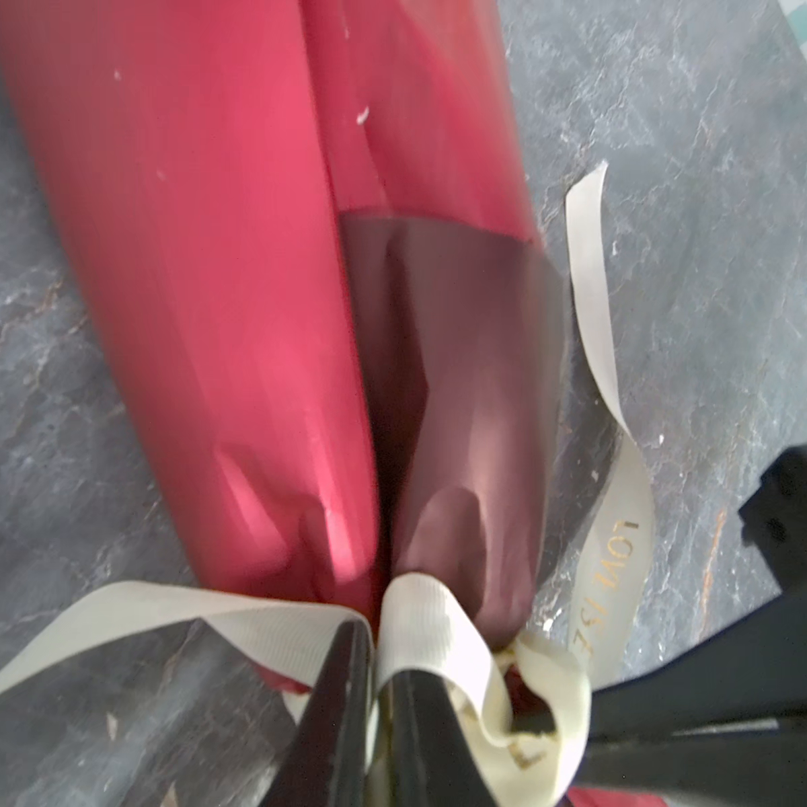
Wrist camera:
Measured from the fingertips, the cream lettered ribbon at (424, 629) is 0.6 inches away.
